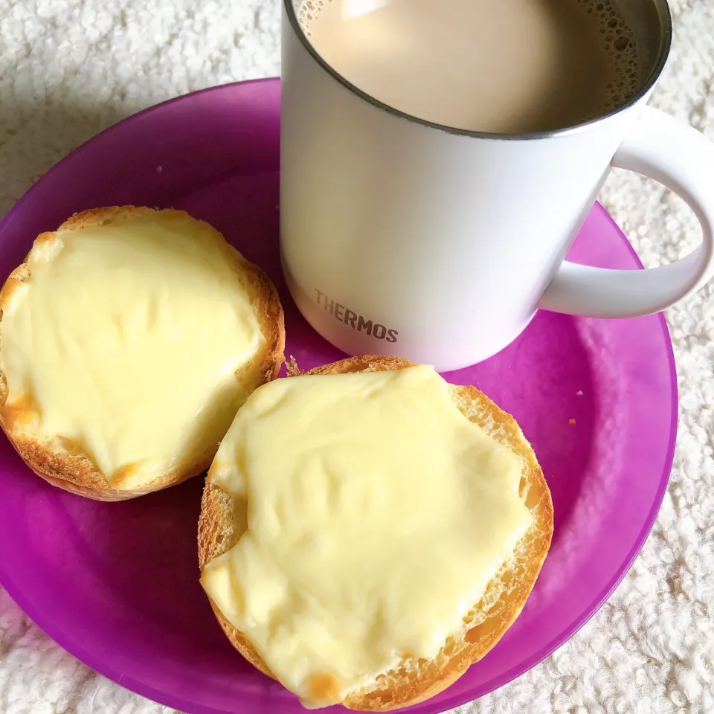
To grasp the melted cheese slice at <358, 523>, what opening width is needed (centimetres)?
8.4 centimetres.
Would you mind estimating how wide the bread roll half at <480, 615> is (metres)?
0.087 metres.
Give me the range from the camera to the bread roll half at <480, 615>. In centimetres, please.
28.1 centimetres.
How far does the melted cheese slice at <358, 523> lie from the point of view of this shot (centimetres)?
27.7 centimetres.
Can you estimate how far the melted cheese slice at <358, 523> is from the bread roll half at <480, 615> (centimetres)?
3.8 centimetres.
